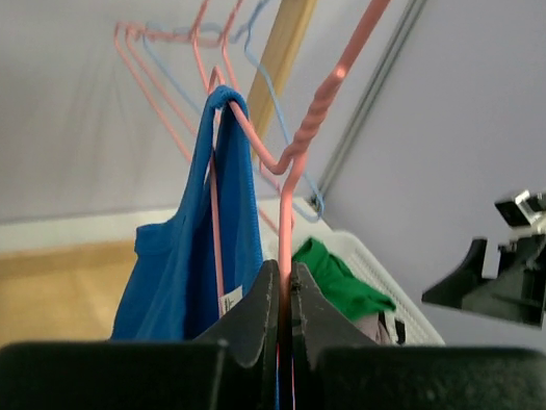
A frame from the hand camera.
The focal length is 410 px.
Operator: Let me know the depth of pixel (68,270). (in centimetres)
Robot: 71.2 centimetres
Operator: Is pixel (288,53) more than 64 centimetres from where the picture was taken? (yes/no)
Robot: No
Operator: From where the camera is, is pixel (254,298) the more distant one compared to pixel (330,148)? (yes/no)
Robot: No
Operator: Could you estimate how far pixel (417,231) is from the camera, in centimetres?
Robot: 100.4 centimetres
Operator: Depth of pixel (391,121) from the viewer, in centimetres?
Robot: 103.6 centimetres
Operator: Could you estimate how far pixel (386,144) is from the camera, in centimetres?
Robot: 105.7 centimetres
